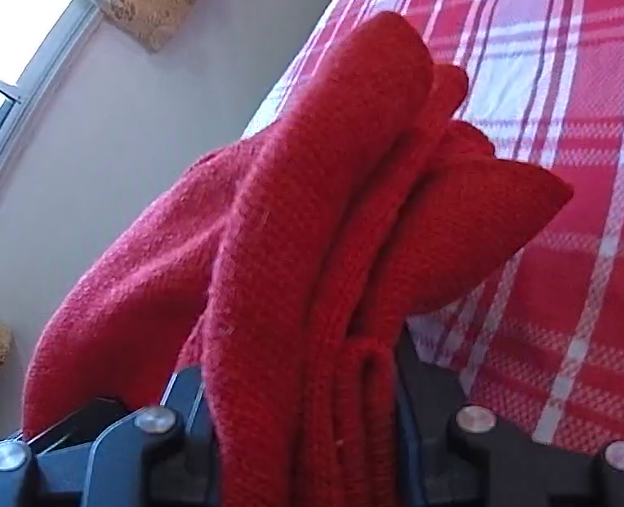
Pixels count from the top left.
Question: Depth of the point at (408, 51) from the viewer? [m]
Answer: 0.113 m or so.

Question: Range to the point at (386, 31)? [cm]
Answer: Roughly 11.4 cm from the viewpoint.

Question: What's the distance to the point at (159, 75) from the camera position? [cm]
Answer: Close to 124.0 cm.

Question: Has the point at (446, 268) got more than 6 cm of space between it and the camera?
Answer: yes

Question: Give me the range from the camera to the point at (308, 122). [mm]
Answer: It's 104 mm away.

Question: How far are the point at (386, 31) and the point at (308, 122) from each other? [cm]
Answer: 3.5 cm

